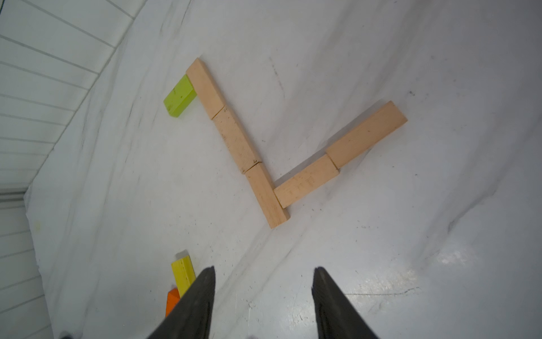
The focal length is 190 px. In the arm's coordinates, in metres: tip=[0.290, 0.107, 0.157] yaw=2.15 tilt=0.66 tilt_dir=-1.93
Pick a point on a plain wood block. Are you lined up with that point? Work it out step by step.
Plain wood block: at (320, 171)
Where the gripper would land, going straight down: (315, 222)
Offset right in the image ≈ 0.009 m
Offset up in the image ≈ 0.056 m
Image right, in the arm's axes = (cos(yaw), sin(yaw)) = (cos(2.15), sin(2.15)) = (-0.547, 0.837)
Image up, in the arm's axes = (-sin(yaw), cos(yaw)) = (-0.837, -0.547)
Move = offset right × image right + offset up × image up = 0.009 × (-0.547, 0.837) + 0.056 × (-0.837, -0.547) = (-0.052, -0.023) m
New position = tip + move = (0.290, 0.107) + (-0.052, -0.023) = (0.238, 0.084) m
Distance to move = √((-0.052)² + (-0.023)²) = 0.057 m
Lined up (within 0.02 m)? 0.057 ≥ 0.02, so no
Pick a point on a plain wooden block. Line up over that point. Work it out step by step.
Plain wooden block: at (386, 120)
Where the gripper would land, going straight down: (315, 222)
Offset right in the image ≈ 0.072 m
Offset up in the image ≈ 0.101 m
Image right, in the arm's axes = (cos(yaw), sin(yaw)) = (cos(2.15), sin(2.15)) = (-0.547, 0.837)
Image up, in the arm's axes = (-sin(yaw), cos(yaw)) = (-0.837, -0.547)
Move = offset right × image right + offset up × image up = 0.072 × (-0.547, 0.837) + 0.101 × (-0.837, -0.547) = (-0.124, 0.005) m
New position = tip + move = (0.290, 0.107) + (-0.124, 0.005) = (0.166, 0.112) m
Distance to move = √((-0.124)² + 0.005²) = 0.124 m
Lined up before the move (within 0.02 m)? 0.124 ≥ 0.02, so no
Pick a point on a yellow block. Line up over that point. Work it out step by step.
Yellow block: at (181, 266)
Where the gripper would land, going straight down: (315, 222)
Offset right in the image ≈ -0.200 m
Offset up in the image ≈ -0.079 m
Image right, in the arm's axes = (cos(yaw), sin(yaw)) = (cos(2.15), sin(2.15)) = (-0.547, 0.837)
Image up, in the arm's axes = (-sin(yaw), cos(yaw)) = (-0.837, -0.547)
Move = offset right × image right + offset up × image up = -0.200 × (-0.547, 0.837) + (-0.079) × (-0.837, -0.547) = (0.176, -0.124) m
New position = tip + move = (0.290, 0.107) + (0.176, -0.124) = (0.466, -0.017) m
Distance to move = √(0.176² + (-0.124)²) = 0.215 m
Lined up before the move (within 0.02 m)? 0.215 ≥ 0.02, so no
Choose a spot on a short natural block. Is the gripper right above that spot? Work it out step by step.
Short natural block: at (204, 84)
Where the gripper would land, going straight down: (315, 222)
Offset right in the image ≈ -0.153 m
Offset up in the image ≈ 0.175 m
Image right, in the arm's axes = (cos(yaw), sin(yaw)) = (cos(2.15), sin(2.15)) = (-0.547, 0.837)
Image up, in the arm's axes = (-sin(yaw), cos(yaw)) = (-0.837, -0.547)
Move = offset right × image right + offset up × image up = -0.153 × (-0.547, 0.837) + 0.175 × (-0.837, -0.547) = (-0.063, -0.224) m
New position = tip + move = (0.290, 0.107) + (-0.063, -0.224) = (0.227, -0.117) m
Distance to move = √((-0.063)² + (-0.224)²) = 0.233 m
Lined up (within 0.02 m)? 0.233 ≥ 0.02, so no
